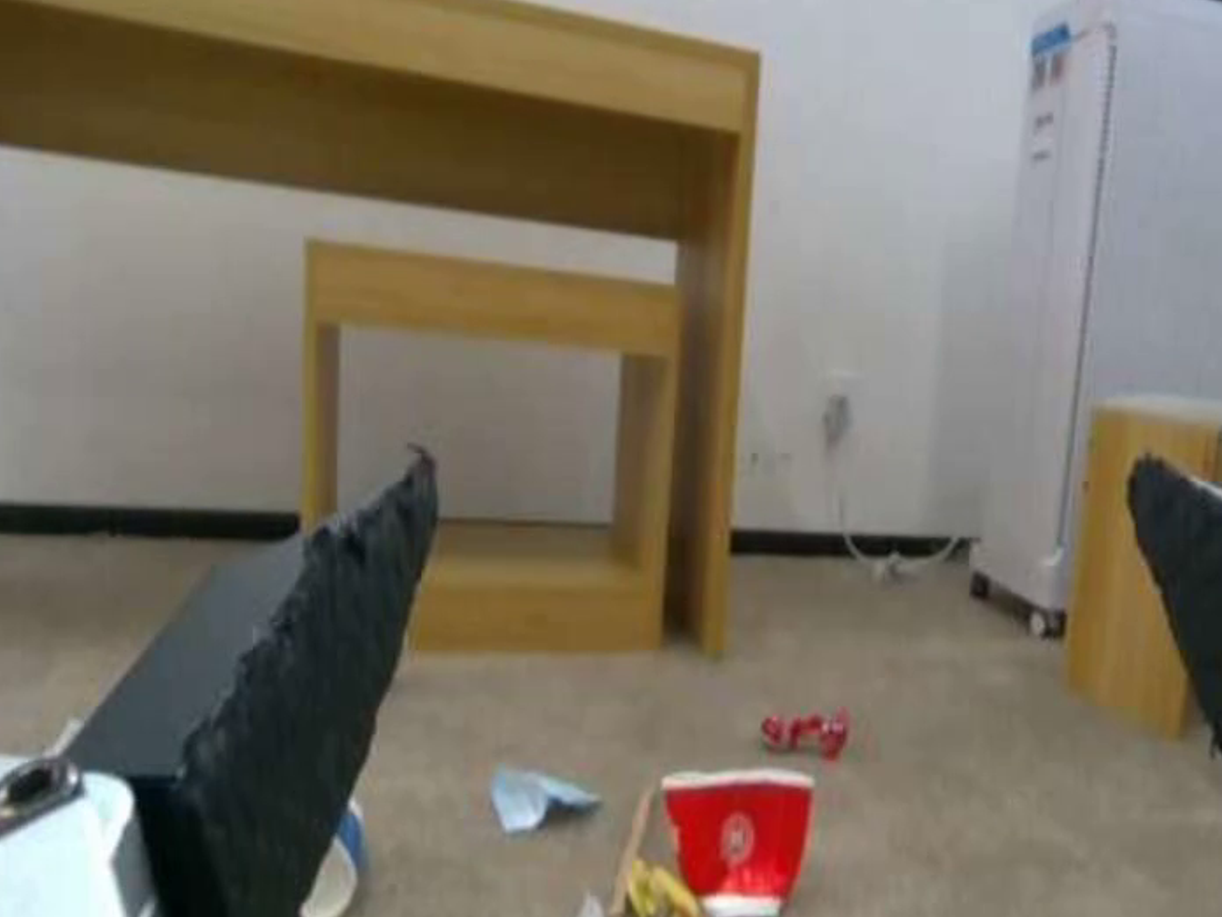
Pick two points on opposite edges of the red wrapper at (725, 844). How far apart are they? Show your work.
Real span ≈ 13.8 cm
Edge pixels: (676, 844), (806, 844)
Apparent span = 806 − 676 = 130 px
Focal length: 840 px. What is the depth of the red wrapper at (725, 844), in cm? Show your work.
Distance = focal length × real span / apparent span = 840 × 13.8 / 130 = 89.2 cm
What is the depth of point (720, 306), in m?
1.450
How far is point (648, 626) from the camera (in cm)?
148.2
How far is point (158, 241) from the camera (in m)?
1.724
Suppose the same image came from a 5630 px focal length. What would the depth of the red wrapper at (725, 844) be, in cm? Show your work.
Distance = focal length × real span / apparent span = 5630 × 13.8 / 130 = 597.6 cm
